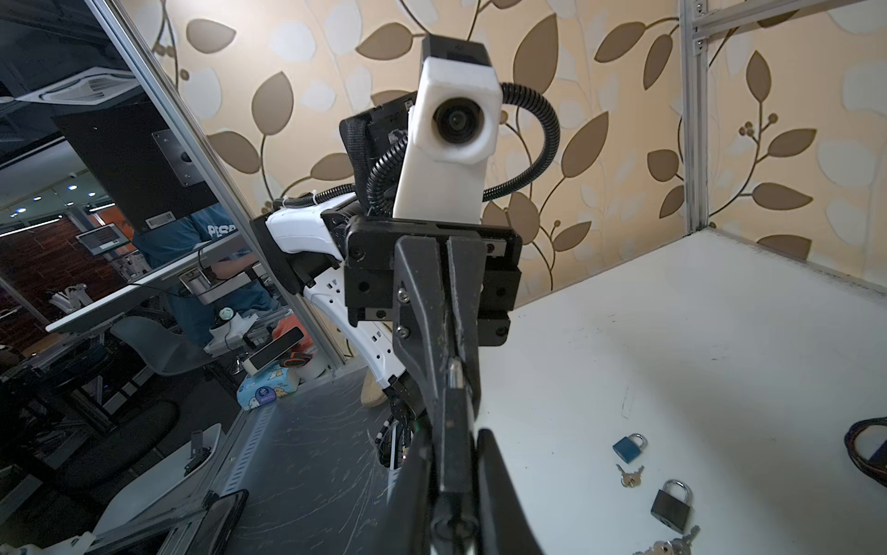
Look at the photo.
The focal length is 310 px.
[request] If the picture were flipped upside down, would the black padlock at (672, 504) be above the thin silver key at (453, 375)?
[reply] yes
[request] If the black padlock at (672, 504) gets picked up only if it is not closer to the camera than the thin silver key at (453, 375), does the black padlock at (672, 504) get picked up?
[reply] yes
[request] Stretching a string straight from the camera to each, which of the black padlock at (672, 504) or the thin silver key at (453, 375) needs less string?
[reply] the thin silver key
[request] Suppose a light puff of air blows the dark lock at (451, 461) slightly toward the camera's right. Do the dark lock at (451, 461) and the black padlock at (672, 504) end up further apart or closer together?
[reply] closer together
[request] From the camera's view, to catch the black padlock at (672, 504) before it topples sideways into the dark lock at (451, 461), put the support on its left or right side?
[reply] left
